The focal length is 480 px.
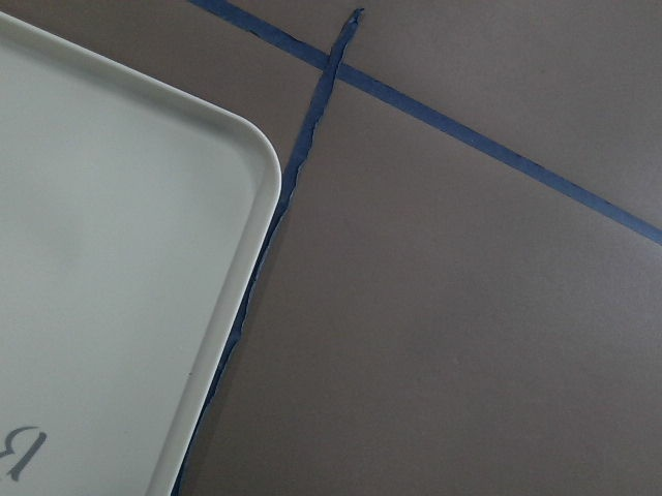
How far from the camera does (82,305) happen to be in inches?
9.42

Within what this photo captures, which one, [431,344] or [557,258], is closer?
[431,344]

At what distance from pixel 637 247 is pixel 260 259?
27.8cm

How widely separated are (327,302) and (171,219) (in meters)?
0.098

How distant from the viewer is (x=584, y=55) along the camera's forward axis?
1.093 feet

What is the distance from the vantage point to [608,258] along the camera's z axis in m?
0.344

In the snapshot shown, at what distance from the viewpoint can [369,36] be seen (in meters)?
0.285

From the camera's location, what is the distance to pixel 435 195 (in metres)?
0.301

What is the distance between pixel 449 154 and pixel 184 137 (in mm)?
159

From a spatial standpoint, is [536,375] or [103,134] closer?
[103,134]

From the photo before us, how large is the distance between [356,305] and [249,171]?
9.9 cm

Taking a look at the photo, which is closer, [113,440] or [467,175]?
[113,440]

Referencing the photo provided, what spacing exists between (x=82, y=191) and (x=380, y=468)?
0.230 metres

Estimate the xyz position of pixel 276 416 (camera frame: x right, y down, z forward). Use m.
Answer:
(-0.031, 0.094, 0.273)

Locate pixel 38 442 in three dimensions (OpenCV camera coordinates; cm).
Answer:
(-14.4, 9.4, 23.5)

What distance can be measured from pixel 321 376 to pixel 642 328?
24.9 centimetres

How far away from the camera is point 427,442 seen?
0.303 metres

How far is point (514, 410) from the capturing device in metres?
0.323

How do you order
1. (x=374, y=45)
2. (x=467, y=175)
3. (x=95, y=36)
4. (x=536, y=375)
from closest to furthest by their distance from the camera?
(x=95, y=36) → (x=374, y=45) → (x=467, y=175) → (x=536, y=375)

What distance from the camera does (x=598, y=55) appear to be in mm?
337

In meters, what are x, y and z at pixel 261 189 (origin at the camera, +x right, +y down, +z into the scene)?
(-0.038, -0.034, 0.263)

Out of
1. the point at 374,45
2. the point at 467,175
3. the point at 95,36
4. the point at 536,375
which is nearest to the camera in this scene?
the point at 95,36

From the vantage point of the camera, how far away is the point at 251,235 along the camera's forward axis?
26.1 centimetres
